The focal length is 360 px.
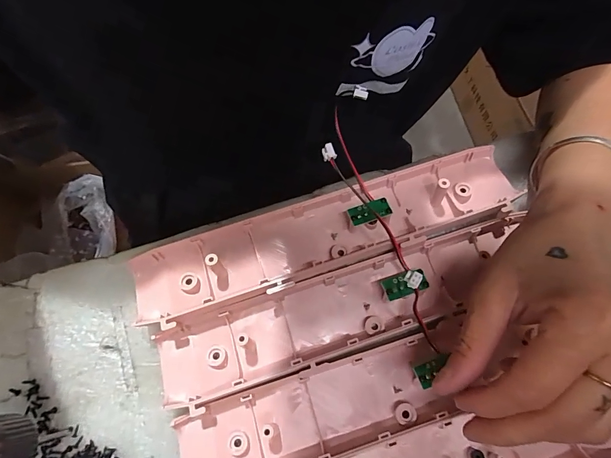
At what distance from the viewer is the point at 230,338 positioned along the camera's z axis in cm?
24.8

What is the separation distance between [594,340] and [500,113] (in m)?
1.05

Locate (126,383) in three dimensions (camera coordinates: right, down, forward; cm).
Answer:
(-11.6, 10.1, 24.4)

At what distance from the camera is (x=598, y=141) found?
210mm

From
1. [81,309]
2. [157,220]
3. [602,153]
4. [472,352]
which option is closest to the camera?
[472,352]

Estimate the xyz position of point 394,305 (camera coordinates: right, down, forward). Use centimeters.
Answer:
(6.3, 5.5, 25.6)

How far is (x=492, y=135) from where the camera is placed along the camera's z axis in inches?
40.33

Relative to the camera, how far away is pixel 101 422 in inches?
9.35

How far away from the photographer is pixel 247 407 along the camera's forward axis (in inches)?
9.30

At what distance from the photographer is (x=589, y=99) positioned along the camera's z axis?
0.759 ft

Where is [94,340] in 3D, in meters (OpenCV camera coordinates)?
(-0.140, 0.074, 0.249)

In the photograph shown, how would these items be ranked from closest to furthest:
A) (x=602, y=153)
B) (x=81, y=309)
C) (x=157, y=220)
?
(x=602, y=153) < (x=81, y=309) < (x=157, y=220)

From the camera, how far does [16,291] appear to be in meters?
0.26

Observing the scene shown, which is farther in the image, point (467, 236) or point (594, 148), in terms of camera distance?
point (467, 236)

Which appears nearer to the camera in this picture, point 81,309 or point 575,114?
point 575,114

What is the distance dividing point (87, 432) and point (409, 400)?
20.5 cm

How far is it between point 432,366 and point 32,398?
0.831 ft

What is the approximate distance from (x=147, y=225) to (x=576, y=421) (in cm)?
36.5

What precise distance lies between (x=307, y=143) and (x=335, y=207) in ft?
0.36

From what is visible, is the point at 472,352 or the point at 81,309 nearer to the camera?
the point at 472,352

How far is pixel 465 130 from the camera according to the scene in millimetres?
1130

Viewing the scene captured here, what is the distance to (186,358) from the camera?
0.24m

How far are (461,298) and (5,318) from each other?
11.98 inches
